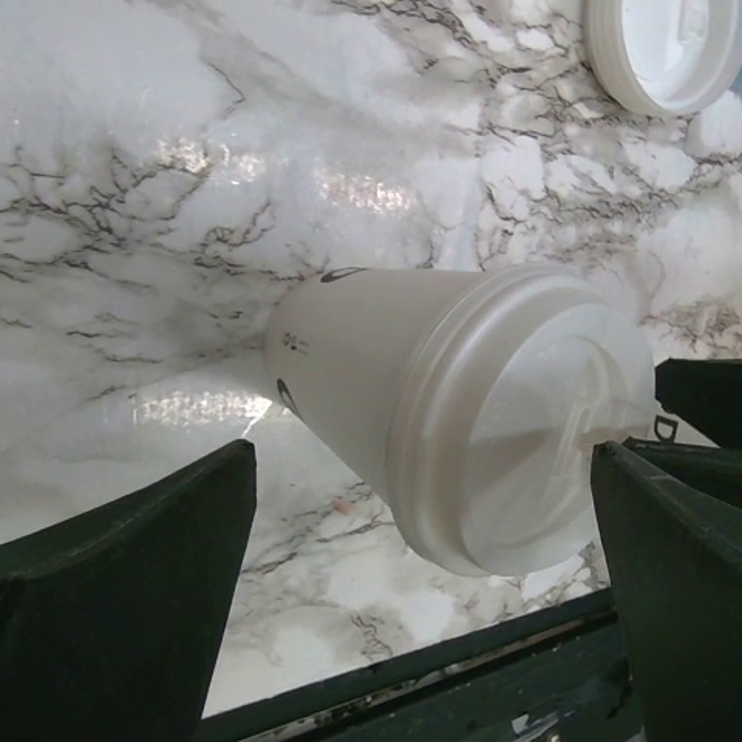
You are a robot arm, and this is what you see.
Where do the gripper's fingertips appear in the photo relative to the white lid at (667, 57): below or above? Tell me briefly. In the photo, the gripper's fingertips are below the white lid at (667, 57).
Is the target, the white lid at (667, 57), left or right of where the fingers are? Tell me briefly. Relative to the gripper, the white lid at (667, 57) is on the right.
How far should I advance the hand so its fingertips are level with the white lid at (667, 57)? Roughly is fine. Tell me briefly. The approach-axis offset between the TCP and the white lid at (667, 57) is 0.24 m.
